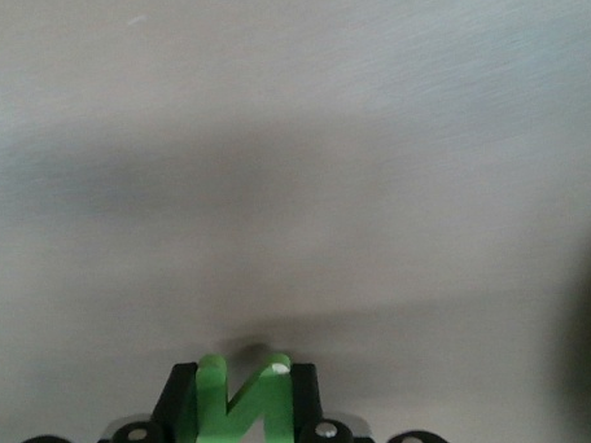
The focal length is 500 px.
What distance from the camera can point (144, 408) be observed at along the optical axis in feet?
0.58

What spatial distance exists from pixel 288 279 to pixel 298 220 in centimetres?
2.0

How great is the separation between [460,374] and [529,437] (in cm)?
3.3

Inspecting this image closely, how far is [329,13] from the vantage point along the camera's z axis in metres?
0.15

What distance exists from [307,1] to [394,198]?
6.6 cm

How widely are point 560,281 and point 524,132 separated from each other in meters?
0.05

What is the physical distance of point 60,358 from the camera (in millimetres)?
172

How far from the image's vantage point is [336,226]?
0.533ft

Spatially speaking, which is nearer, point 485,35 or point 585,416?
point 485,35

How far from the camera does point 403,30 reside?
151 mm

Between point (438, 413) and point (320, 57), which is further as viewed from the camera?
point (438, 413)

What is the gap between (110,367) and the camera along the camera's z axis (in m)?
0.17

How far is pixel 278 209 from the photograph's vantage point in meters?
0.16

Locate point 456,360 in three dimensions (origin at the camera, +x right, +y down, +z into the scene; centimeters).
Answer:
(5.4, 4.7, 17.1)

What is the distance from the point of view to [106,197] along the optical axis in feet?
0.53

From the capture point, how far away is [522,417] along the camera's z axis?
0.570ft

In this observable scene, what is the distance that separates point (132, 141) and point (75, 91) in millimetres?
24

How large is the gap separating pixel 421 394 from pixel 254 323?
0.203ft

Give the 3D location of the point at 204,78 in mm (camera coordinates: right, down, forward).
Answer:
(-28, -45, 154)

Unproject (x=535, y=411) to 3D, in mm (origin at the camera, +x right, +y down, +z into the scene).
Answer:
(81, 64, 173)
